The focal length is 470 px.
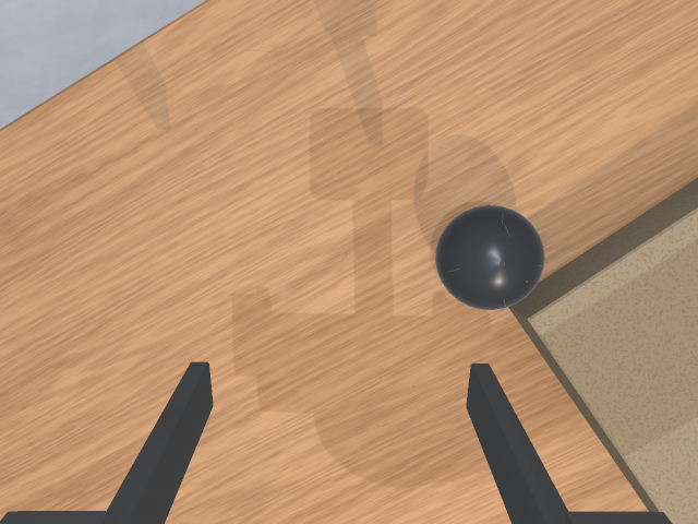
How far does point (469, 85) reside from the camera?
194 mm

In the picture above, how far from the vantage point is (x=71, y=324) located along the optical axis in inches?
8.43

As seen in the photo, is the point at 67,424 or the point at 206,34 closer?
the point at 206,34

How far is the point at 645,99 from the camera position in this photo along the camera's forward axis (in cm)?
19.1

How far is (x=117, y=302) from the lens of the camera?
0.695 ft

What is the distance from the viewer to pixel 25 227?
0.21 meters

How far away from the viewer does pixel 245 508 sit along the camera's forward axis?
0.22 meters

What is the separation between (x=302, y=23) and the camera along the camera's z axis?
195mm

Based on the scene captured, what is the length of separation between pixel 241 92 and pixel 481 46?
10.0 cm

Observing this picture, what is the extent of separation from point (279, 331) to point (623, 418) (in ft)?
0.46

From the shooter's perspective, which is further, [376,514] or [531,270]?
[376,514]

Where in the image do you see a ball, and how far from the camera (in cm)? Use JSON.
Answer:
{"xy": [490, 258], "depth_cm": 16.2}

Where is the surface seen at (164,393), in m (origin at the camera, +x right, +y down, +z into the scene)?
(-0.084, 0.060, 0.216)

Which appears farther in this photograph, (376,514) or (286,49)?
(376,514)

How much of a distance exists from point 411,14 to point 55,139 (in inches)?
6.29

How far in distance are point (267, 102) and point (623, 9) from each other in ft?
0.48

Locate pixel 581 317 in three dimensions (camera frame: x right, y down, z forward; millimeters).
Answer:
(85, 20, 173)

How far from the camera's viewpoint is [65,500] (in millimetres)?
224
